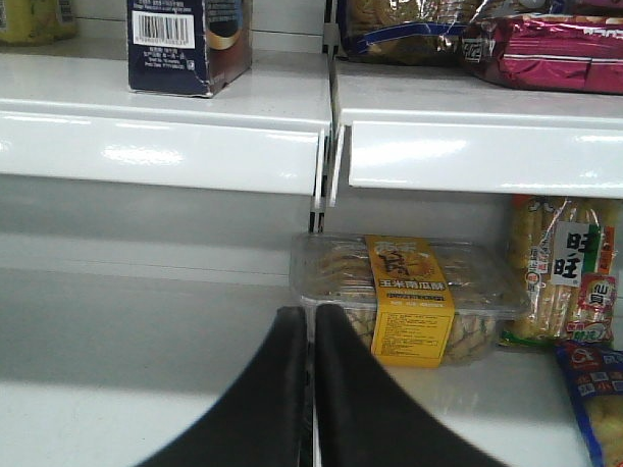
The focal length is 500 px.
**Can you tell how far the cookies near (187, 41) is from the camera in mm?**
around 246mm

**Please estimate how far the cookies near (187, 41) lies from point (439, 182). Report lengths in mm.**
around 141mm

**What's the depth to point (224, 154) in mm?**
around 227mm

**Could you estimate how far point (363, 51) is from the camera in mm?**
around 440mm

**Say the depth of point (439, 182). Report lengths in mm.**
around 218mm

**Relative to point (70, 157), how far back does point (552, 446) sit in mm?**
around 226mm

